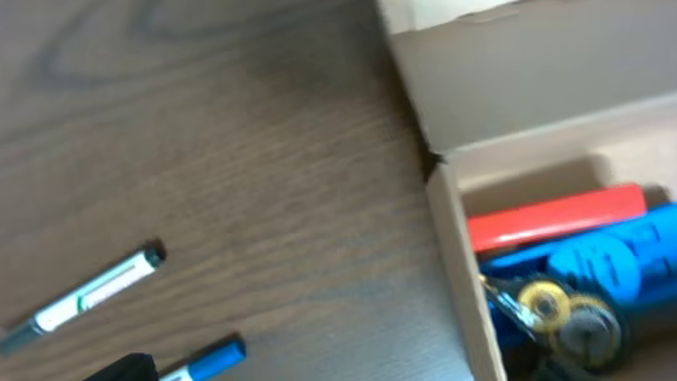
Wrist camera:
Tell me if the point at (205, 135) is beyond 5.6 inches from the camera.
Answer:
yes
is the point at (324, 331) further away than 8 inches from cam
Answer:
yes
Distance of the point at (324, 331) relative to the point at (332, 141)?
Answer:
5.2 inches
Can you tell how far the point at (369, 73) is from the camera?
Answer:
13.0 inches
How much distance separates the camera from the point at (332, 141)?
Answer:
12.9 inches
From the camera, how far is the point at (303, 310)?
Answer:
12.4 inches
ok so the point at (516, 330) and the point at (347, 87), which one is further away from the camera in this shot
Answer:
the point at (347, 87)
